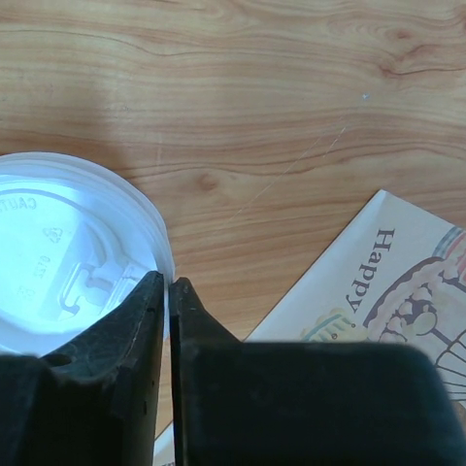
Input: Should the hand be moved left or right to match up with the round white plastic lid seen at column 17, row 263? Answer in a sentence.
Output: I'm going with left.
Input: Along the direction of approach, how far does the round white plastic lid seen at column 17, row 263 lie ahead of the tips? Tell me briefly.
Output: Around 12 millimeters forward.
